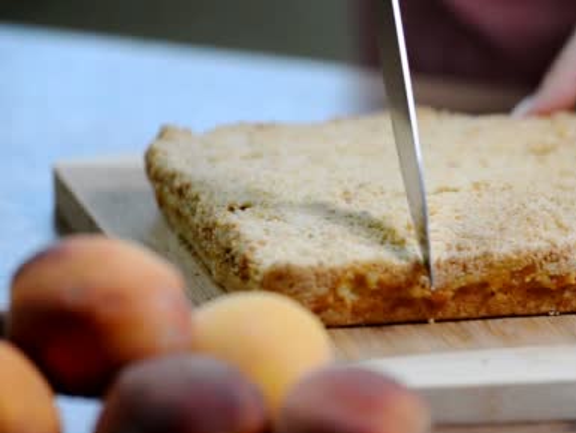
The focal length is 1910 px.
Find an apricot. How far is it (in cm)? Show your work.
Position in the image: (96, 310)
Opposite edges: (8, 322), (187, 300)
Size in pixels = sqrt((187 - 8)**2 + (322 - 300)**2) = 180 px
Real size ~ 5.5 cm
Depth = focal length * real size / size in pixels = 1910 * 5.5 / 180 = 58.4 cm
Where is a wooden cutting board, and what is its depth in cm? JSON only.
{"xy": [558, 348], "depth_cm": 70.5}
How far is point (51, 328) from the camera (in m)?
0.579
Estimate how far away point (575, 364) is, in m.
0.685
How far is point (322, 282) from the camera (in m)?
0.712
